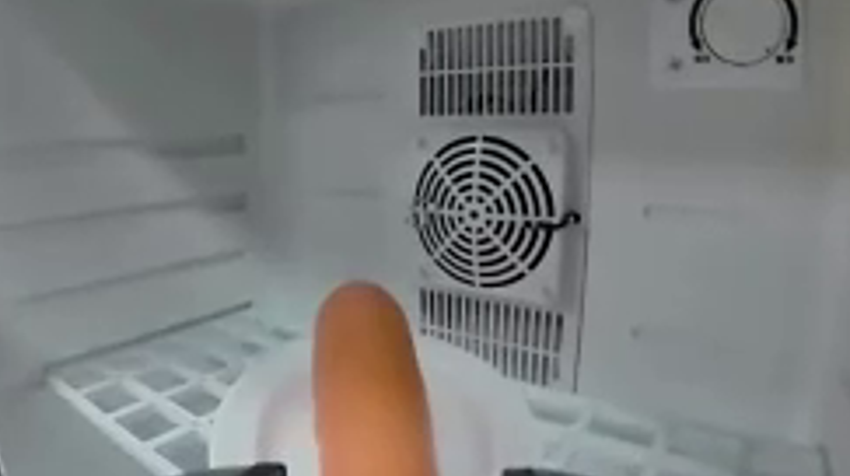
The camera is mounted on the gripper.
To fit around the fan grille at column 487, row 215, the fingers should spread 8.0 cm.
